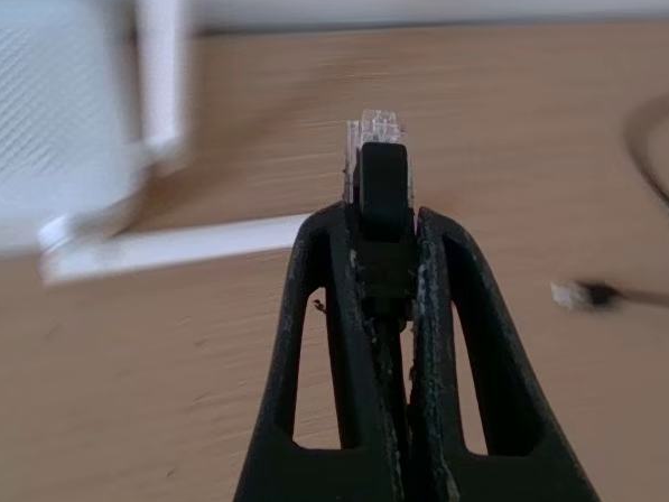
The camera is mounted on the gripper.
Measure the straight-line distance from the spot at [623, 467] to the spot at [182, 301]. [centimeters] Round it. about 23 cm
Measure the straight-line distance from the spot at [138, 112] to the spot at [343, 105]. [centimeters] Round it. about 12 cm
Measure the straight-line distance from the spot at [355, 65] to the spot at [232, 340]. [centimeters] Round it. about 19 cm
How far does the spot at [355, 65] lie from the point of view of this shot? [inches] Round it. about 17 in
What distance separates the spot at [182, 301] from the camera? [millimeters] about 347 mm
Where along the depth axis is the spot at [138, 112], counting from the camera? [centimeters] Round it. about 35 cm
